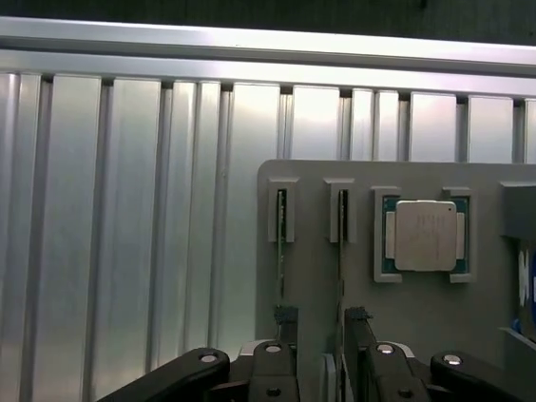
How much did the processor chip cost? Can't tell from the photo
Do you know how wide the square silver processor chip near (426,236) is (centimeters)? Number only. 3.8
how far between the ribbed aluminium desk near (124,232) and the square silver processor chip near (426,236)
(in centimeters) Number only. 19.3
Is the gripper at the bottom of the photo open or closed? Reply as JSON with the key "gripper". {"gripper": "open"}
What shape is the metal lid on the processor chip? Roughly square, with rounded corners
